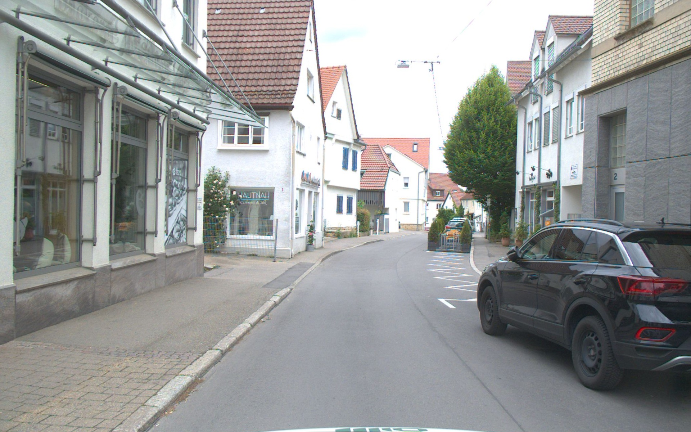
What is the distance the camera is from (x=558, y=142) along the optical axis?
25768 millimetres

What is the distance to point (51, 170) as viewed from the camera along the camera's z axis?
818 centimetres

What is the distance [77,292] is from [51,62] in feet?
9.31

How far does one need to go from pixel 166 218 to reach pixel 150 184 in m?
0.82

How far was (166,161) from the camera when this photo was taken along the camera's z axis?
36.2ft

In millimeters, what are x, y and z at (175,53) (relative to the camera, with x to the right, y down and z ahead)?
(-2278, -1961, 7543)

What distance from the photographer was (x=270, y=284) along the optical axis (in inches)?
509

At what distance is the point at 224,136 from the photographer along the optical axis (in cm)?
2005

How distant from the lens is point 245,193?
24.7 meters

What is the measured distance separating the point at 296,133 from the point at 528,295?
1429 cm

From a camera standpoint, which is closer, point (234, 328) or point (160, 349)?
point (160, 349)

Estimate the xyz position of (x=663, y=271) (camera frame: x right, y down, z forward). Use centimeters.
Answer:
(274, 49, 509)

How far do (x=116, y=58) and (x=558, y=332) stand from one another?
22.8 ft

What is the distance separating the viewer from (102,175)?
822cm

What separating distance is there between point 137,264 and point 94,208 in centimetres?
181

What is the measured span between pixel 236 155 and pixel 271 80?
9.59 feet

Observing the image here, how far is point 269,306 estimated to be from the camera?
9.81 meters

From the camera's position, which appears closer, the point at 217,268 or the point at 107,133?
the point at 107,133

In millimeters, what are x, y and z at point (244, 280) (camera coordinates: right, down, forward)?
(-2448, 1495, 13409)

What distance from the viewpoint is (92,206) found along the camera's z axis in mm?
8229

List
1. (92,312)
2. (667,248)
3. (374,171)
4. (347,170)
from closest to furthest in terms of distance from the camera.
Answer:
(667,248) → (92,312) → (347,170) → (374,171)

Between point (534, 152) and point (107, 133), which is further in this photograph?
point (534, 152)

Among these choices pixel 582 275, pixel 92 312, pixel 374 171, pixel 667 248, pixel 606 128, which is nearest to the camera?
pixel 667 248
